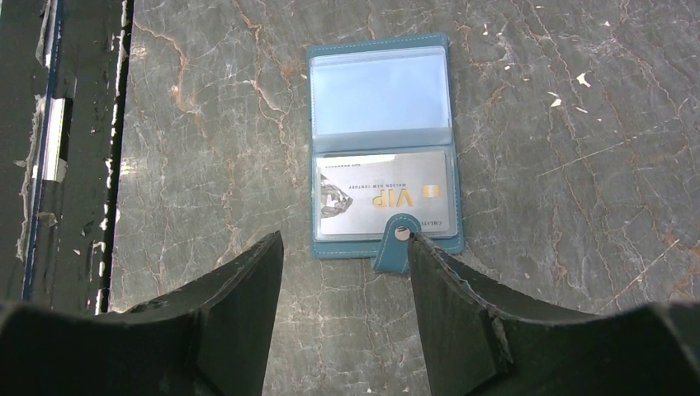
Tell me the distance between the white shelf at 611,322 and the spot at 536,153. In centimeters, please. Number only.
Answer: No white shelf in view
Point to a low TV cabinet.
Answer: Not in frame
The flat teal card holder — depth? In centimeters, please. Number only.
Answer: 24.9
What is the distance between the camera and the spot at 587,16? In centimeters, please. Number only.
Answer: 25.6
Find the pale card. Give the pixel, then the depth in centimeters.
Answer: 383,195, 24.1 centimeters
